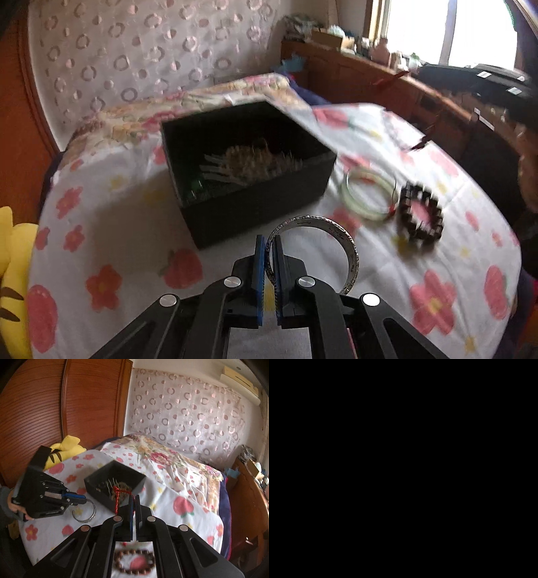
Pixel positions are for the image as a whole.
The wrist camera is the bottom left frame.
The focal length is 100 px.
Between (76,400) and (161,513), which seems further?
(76,400)

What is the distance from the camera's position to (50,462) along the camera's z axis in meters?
0.50

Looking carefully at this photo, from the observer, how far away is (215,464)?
4.979 ft

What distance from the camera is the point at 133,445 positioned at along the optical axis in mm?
1166

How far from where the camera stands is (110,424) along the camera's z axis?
45.50 inches

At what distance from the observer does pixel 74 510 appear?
235mm

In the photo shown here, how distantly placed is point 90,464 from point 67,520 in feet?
0.83

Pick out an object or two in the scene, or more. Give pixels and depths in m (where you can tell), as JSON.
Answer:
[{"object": "bead bracelet", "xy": [134, 561]}, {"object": "red cord bracelet", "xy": [116, 499]}, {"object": "box", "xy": [100, 490]}, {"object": "cuff", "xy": [90, 515], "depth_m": 0.234}]

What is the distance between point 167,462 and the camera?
3.374 ft

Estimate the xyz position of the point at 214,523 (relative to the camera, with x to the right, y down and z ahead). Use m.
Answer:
(0.272, 0.170, 0.236)

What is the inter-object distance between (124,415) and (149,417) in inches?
22.31

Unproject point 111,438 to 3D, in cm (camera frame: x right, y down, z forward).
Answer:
(-28.6, -43.9, 126.5)

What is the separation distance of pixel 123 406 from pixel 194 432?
1502 mm

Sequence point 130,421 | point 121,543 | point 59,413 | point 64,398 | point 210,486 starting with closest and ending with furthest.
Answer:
point 121,543 → point 64,398 → point 59,413 → point 210,486 → point 130,421

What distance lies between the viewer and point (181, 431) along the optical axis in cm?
167.7

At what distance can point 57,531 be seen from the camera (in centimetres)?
17.4

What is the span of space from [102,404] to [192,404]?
149.4cm

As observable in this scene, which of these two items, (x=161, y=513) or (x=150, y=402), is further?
(x=150, y=402)
